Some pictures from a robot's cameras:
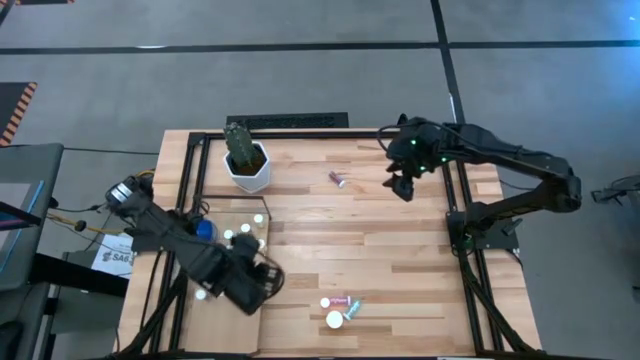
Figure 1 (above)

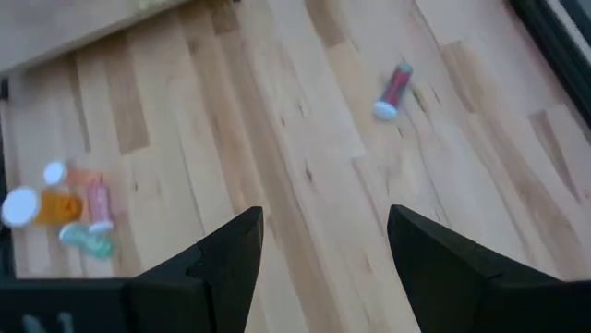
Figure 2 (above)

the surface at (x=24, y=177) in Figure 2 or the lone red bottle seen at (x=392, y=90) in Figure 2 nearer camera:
The lone red bottle seen at (x=392, y=90) in Figure 2.
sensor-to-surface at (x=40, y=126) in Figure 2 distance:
44.2 cm.
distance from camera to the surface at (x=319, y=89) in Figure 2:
37.8 cm.
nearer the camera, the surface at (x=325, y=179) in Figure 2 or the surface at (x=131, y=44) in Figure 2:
The surface at (x=325, y=179) in Figure 2.
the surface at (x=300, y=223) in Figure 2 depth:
35.0 cm.
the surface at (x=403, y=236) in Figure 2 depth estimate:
9.1 cm.
